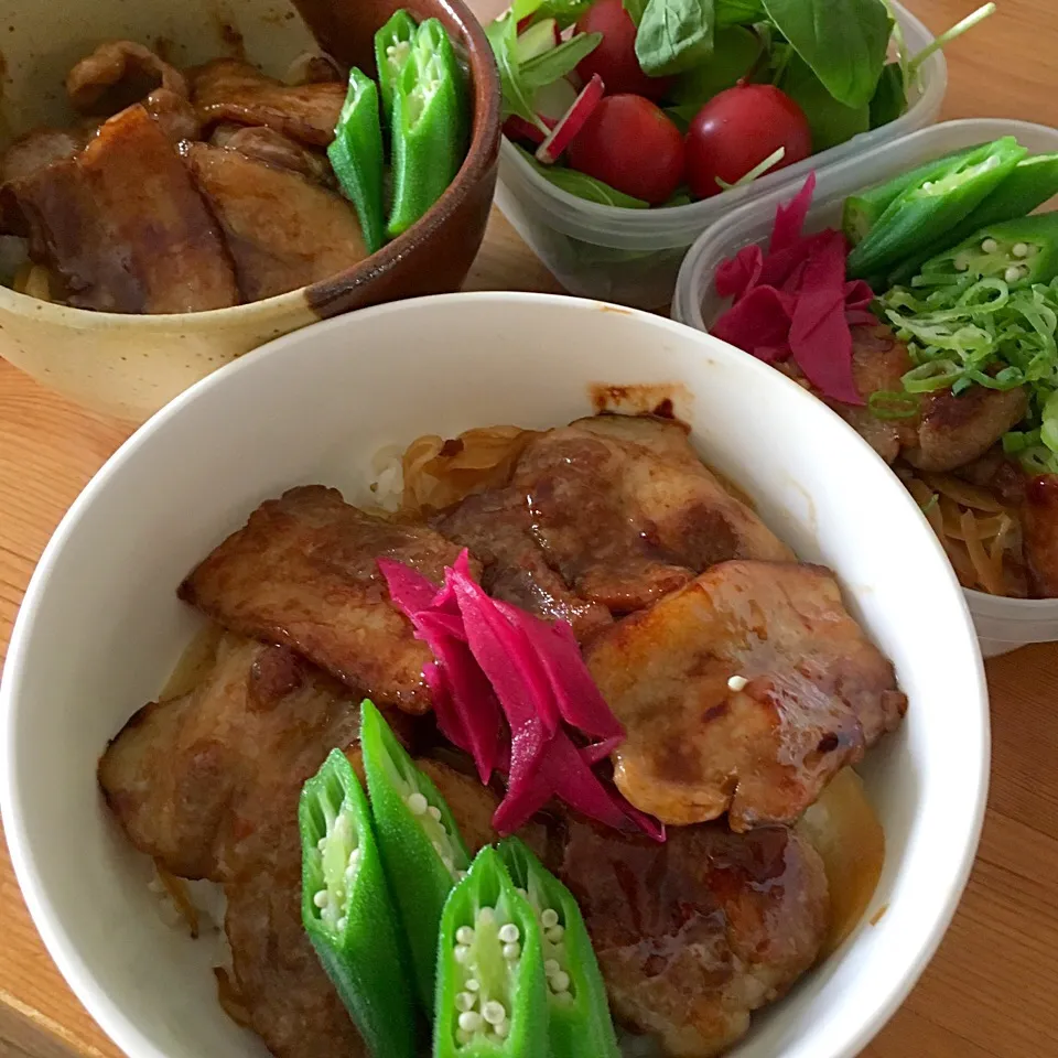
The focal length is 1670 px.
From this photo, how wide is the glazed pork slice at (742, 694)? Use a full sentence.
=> A grasp on the glazed pork slice at (742, 694) requires a jaw opening of about 1.8 in.
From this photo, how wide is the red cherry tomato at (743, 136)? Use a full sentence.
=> A grasp on the red cherry tomato at (743, 136) requires a jaw opening of about 1.1 in.
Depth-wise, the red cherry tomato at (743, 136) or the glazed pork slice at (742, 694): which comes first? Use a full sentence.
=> The nearer to the camera, of the red cherry tomato at (743, 136) and the glazed pork slice at (742, 694), is the glazed pork slice.
